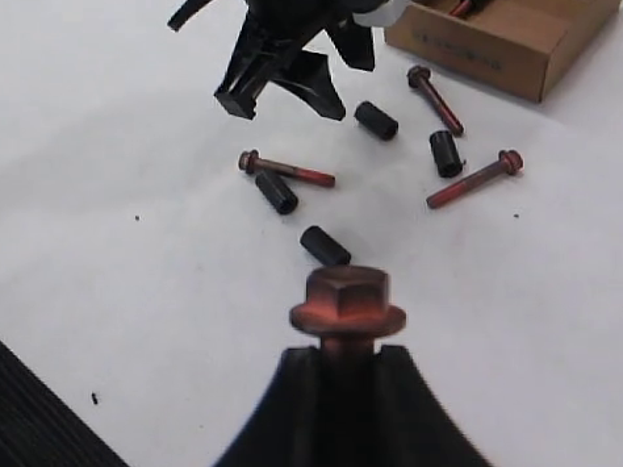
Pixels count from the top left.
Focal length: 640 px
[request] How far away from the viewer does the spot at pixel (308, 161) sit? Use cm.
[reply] 48.7 centimetres
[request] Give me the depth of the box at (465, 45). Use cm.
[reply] 49.0 centimetres
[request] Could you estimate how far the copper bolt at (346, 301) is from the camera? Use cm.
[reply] 10.3 centimetres
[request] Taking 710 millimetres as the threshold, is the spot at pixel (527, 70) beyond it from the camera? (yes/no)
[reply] no
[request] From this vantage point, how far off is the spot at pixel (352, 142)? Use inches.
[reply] 19.3 inches
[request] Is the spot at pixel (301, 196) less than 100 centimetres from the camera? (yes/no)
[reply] yes
